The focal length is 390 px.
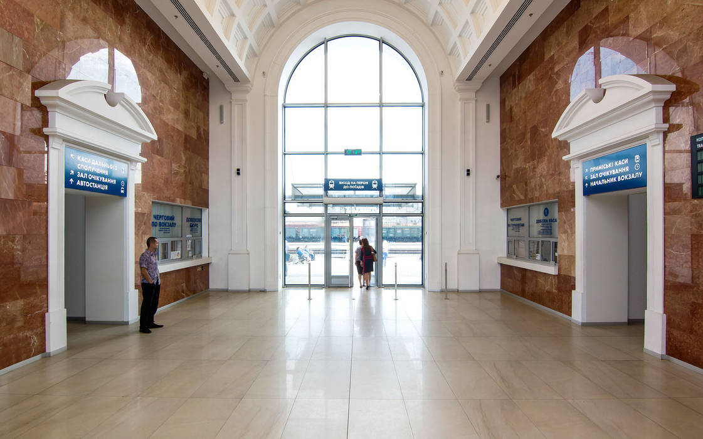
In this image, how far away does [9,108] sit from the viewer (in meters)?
4.85

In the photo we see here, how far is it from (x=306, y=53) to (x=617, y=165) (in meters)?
9.66

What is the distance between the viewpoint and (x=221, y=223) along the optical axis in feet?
37.8

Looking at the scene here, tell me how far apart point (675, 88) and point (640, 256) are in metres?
3.71

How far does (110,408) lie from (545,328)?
663 centimetres

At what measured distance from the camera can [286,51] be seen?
11664 mm

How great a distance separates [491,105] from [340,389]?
979cm

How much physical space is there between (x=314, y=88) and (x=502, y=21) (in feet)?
20.6

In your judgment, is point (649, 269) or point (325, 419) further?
point (649, 269)

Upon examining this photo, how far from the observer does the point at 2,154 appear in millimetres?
4746

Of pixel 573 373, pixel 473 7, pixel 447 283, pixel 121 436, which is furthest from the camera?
pixel 447 283

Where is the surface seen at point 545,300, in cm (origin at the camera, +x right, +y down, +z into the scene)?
(428, 178, 862)

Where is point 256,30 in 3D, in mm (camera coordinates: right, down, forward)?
(-2652, -5261, 10859)

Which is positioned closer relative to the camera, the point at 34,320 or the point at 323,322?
the point at 34,320

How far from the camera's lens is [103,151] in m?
6.57

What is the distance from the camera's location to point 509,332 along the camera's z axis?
6723mm

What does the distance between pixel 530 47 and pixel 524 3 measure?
7.26 ft

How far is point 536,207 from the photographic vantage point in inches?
369

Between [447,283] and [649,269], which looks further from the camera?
[447,283]

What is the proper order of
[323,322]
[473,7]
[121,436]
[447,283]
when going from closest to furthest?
[121,436]
[323,322]
[473,7]
[447,283]

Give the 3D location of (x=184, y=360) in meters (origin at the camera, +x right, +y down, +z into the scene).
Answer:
(-2.26, 1.91, 5.29)

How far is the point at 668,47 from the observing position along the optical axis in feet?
17.4

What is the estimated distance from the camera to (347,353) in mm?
5566
